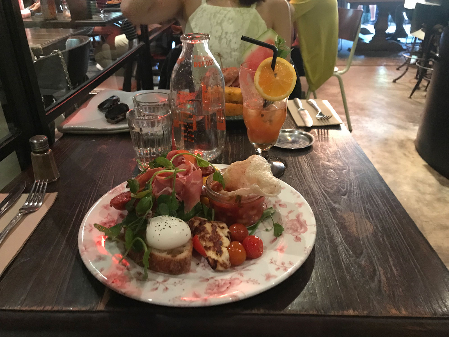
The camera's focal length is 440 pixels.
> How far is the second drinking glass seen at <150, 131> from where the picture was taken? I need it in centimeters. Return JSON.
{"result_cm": 70.4}
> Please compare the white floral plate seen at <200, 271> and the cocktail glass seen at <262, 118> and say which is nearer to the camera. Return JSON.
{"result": "white floral plate"}
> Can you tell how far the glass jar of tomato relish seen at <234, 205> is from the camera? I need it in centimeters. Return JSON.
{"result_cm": 55.4}
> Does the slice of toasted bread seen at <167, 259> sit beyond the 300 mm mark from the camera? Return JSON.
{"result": true}
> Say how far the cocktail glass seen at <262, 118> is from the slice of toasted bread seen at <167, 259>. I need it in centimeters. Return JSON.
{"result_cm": 30.3}
